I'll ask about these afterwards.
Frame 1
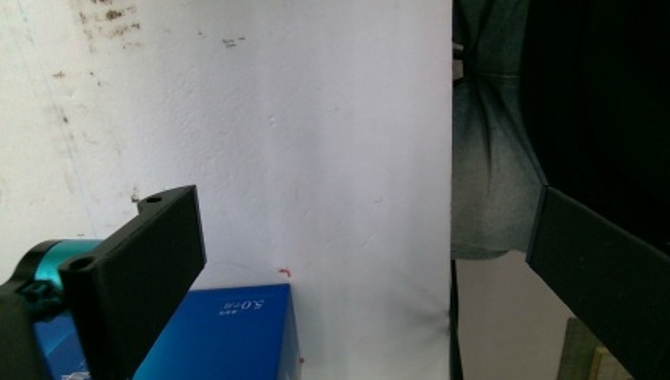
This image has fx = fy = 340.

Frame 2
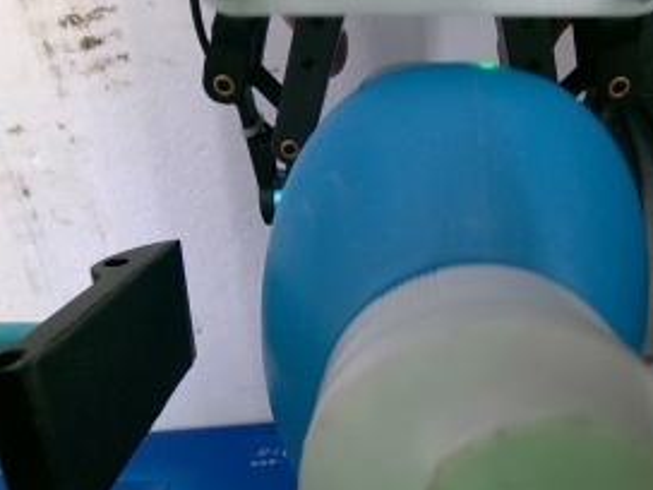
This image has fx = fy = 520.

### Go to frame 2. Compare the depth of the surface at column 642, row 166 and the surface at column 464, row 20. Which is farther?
surface at column 642, row 166

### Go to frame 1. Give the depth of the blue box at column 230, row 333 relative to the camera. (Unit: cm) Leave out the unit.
24.6

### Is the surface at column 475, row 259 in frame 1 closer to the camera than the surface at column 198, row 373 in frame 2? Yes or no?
no

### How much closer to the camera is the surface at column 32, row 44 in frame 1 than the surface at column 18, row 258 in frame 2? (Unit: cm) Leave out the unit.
6.5

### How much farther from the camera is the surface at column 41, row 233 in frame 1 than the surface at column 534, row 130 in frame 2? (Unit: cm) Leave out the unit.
19.9

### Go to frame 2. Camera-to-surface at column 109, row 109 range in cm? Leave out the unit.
27.8

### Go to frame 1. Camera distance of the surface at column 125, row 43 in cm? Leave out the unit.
24.5

